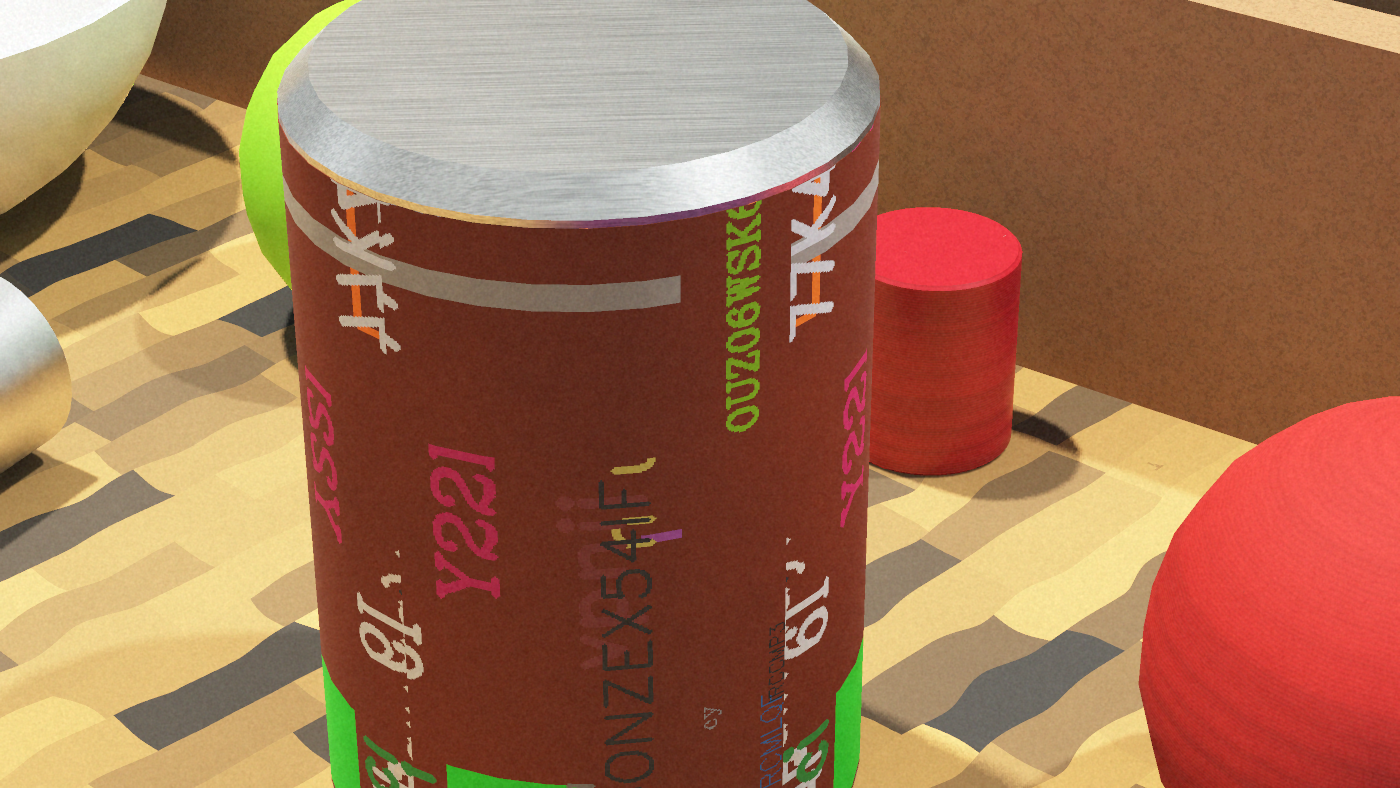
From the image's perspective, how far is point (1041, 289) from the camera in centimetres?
50.5

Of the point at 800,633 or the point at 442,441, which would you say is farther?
the point at 800,633

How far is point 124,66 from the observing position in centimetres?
54.0

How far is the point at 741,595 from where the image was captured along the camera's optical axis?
1.193ft

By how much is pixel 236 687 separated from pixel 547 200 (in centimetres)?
13.1

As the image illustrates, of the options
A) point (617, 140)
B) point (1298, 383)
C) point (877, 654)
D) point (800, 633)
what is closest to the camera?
point (617, 140)

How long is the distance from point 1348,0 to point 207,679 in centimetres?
32.8

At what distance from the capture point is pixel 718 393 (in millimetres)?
347

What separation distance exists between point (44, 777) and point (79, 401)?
0.344 feet

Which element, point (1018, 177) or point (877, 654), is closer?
point (877, 654)

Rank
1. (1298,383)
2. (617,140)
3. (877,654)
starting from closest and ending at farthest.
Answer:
(617,140), (877,654), (1298,383)

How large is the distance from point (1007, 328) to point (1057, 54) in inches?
1.83

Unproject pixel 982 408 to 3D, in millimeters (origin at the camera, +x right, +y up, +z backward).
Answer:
(46, -2, -480)

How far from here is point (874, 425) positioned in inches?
19.00

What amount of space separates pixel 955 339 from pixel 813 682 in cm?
10.4

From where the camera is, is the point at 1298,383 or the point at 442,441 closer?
the point at 442,441

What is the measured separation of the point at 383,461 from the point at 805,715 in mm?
67

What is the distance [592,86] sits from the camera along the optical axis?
0.35 m

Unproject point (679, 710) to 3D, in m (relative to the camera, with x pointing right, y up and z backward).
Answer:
(-0.003, -0.039, -0.368)

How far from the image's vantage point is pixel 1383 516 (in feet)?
1.16

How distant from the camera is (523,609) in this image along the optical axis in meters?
0.36

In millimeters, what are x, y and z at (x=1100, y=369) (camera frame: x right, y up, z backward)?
(69, 4, -505)

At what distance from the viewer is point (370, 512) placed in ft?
1.19
